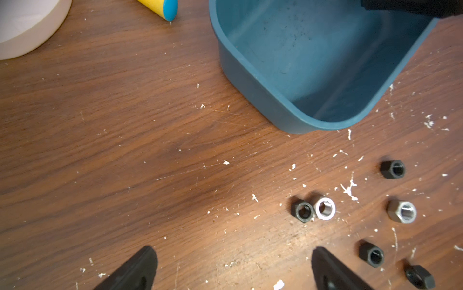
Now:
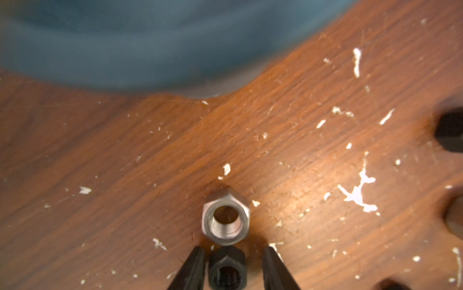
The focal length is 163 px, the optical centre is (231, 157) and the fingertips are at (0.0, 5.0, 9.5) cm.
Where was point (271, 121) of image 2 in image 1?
[315, 149]
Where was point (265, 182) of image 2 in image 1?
[310, 176]
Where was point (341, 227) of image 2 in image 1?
[341, 205]
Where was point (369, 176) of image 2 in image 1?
[354, 183]
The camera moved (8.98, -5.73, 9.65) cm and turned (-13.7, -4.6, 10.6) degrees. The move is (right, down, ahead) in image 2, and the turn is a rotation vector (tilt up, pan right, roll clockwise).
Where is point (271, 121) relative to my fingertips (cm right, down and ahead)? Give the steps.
Match in image 1: (315, 149)
Lens distortion: small
With the camera's turn undone = (315, 149) rotated by (13.7, 4.6, -10.6) degrees = (330, 89)
Shift in x = 330 − 271 = 59 px
Pixels from centre = 330 − 231 = 99 px
Depth = (focal length × move right − pixels from centre × move ahead) ÷ shift = (163 × 8.98 − 99 × 9.65) ÷ 59 = (1463.74 − 955.35) ÷ 59 = 508.39 ÷ 59 = 8.6 cm
Right of the camera = (x − centre x) × depth ÷ focal length = (271 − 231) × 8.6 ÷ 163 = 2.1 cm
Down from the camera = (y − centre y) × depth ÷ focal length = (121 − 157) × 8.6 ÷ 163 = -1.9 cm
From the fingertips = (right, down, depth) − fingertips = (2.1, -1.9, 8.6) − (0.0, 5.0, 9.5) = (2.1, -6.9, -0.9) cm
Between the fingers? no
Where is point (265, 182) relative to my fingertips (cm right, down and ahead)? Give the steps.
Match in image 1: (310, 176)
Lens distortion: small
With the camera's turn undone = (310, 176) rotated by (13.7, 4.6, -10.6) degrees = (326, 120)
Shift in y = 120 − 182 = -62 px
Pixels from centre = 120 − 157 = -37 px
Depth = (focal length × move down − pixels from centre × move ahead) ÷ shift = (163 × (-5.73) − (-37) × 9.65) ÷ (-62) = (-933.99 − (-357.05)) ÷ (-62) = -576.94 ÷ (-62) = 9.3 cm
Right of the camera = (x − centre x) × depth ÷ focal length = (265 − 231) × 9.3 ÷ 163 = 1.9 cm
Down from the camera = (y − centre y) × depth ÷ focal length = (182 − 157) × 9.3 ÷ 163 = 1.4 cm
From the fingertips = (right, down, depth) − fingertips = (1.9, 1.4, 9.3) − (0.0, 5.0, 9.5) = (1.9, -3.6, -0.2) cm
Between the fingers? no
